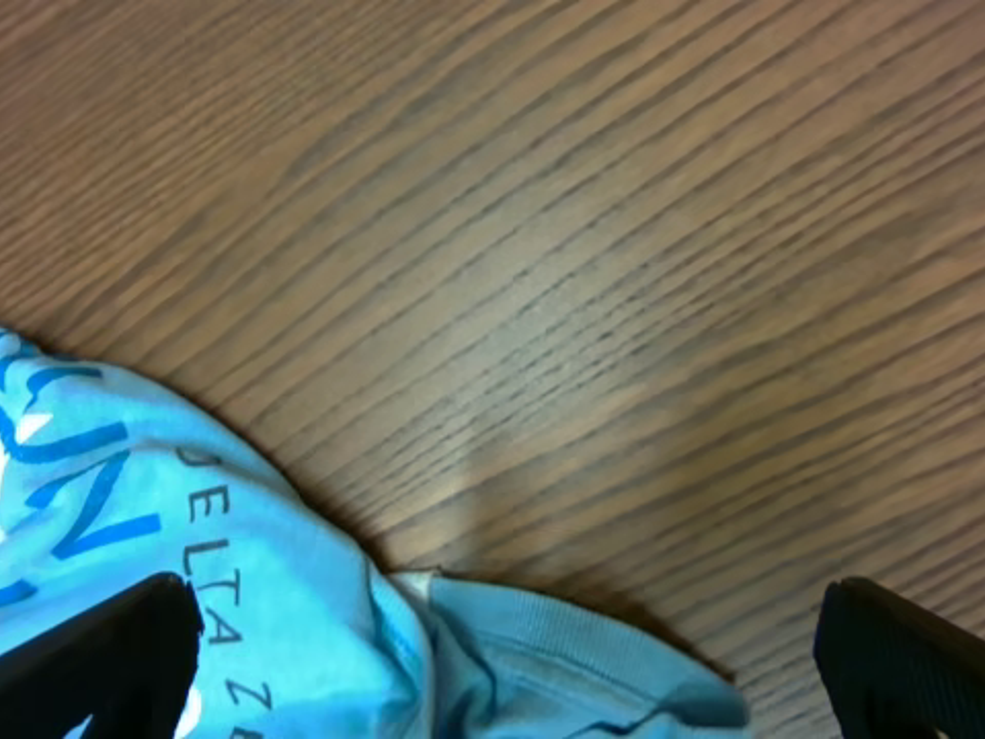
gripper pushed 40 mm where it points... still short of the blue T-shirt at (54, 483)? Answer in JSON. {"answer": true}
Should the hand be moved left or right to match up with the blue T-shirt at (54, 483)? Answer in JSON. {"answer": "left"}
